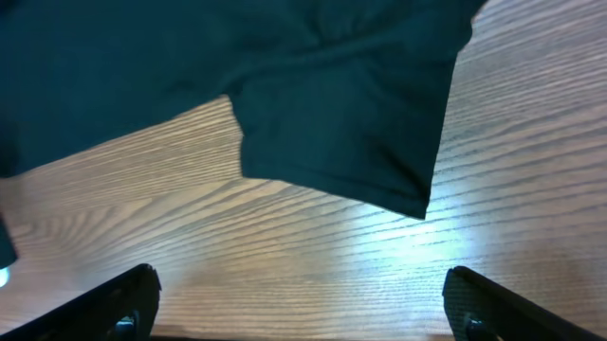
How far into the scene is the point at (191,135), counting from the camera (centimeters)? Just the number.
28.6

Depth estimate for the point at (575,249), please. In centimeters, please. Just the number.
21.2

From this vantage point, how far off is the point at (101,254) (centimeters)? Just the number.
40.7

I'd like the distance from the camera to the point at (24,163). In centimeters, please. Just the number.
38.5

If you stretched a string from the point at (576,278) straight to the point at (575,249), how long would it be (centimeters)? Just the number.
2.5

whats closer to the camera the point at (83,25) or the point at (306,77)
point at (306,77)

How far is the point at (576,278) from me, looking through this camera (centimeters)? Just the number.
21.9

